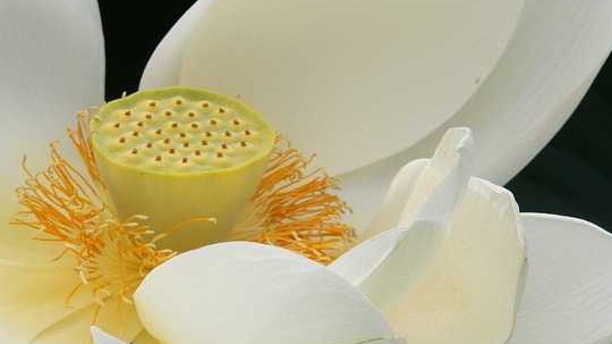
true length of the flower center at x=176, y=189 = 63 millimeters.
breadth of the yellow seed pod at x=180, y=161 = 34 millimeters.
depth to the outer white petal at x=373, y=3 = 399 millimeters.
